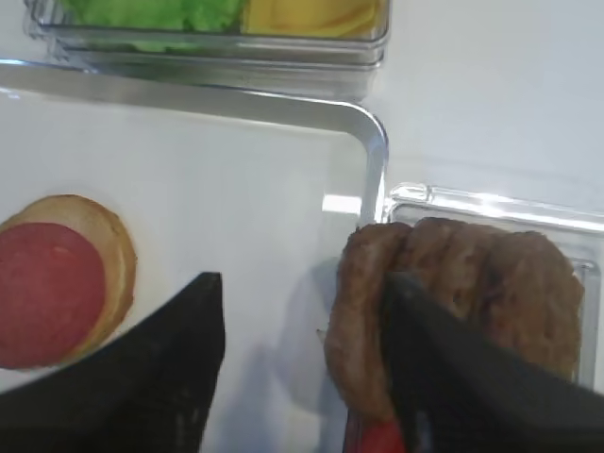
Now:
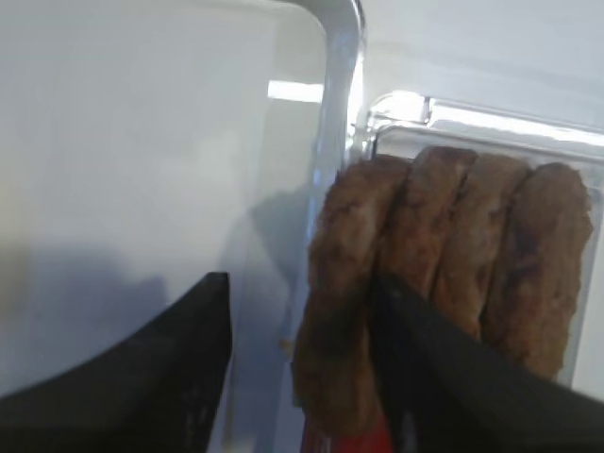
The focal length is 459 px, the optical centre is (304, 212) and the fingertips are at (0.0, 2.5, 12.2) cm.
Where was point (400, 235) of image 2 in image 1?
[399, 269]
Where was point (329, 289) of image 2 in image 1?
[348, 291]
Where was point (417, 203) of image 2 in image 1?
[412, 249]
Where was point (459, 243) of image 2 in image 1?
[443, 276]
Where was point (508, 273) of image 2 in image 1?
[482, 299]
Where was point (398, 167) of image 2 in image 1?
[402, 227]
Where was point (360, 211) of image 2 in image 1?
[368, 247]
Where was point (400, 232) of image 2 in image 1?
[399, 267]
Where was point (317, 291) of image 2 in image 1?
[340, 293]
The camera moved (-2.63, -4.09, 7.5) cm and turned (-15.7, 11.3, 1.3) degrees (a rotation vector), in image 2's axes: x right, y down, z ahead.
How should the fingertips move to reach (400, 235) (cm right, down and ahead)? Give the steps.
In image 1: (399, 269)
Lens distortion: small
Corrected for the turn = (399, 269) rotated by (15.7, -11.3, -1.3) degrees = (307, 141)
Shift in y = 141 - 235 = -94 px
Pixels from centre = 141 - 212 = -71 px
Depth = (focal length · move down - pixels from centre · move ahead) / shift = (459 · (-4.09) - (-71) · 7.5) / (-94) = (-1877.31 - (-532.5)) / (-94) = -1344.81 / (-94) = 14.3 cm
Right of the camera = (x - centre x) · depth / focal length = (400 - 304) · 14.3 / 459 = 3.0 cm
Down from the camera = (y - centre y) · depth / focal length = (235 - 212) · 14.3 / 459 = 0.7 cm
From the fingertips = (right, down, depth) - fingertips = (3.0, 0.7, 14.3) - (0.0, 2.5, 12.2) = (3.0, -1.8, 2.1) cm
Between the fingers? no
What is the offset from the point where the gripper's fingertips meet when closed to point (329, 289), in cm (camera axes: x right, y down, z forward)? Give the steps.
In image 1: (348, 291)
Lens distortion: small
Corrected for the turn = (348, 291) rotated by (15.7, -11.3, -1.3) degrees = (257, 164)
Shift in y = 164 - 289 = -125 px
Pixels from centre = 164 - 212 = -48 px
Depth = (focal length · move down - pixels from centre · move ahead) / shift = (459 · (-4.09) - (-48) · 7.5) / (-125) = (-1877.31 - (-360)) / (-125) = -1517.31 / (-125) = 12.1 cm
Right of the camera = (x - centre x) · depth / focal length = (329 - 304) · 12.1 / 459 = 0.7 cm
Down from the camera = (y - centre y) · depth / focal length = (289 - 212) · 12.1 / 459 = 2.0 cm
From the fingertips = (right, down, depth) - fingertips = (0.7, 2.0, 12.1) - (0.0, 2.5, 12.2) = (0.7, -0.5, -0.1) cm
Between the fingers? yes
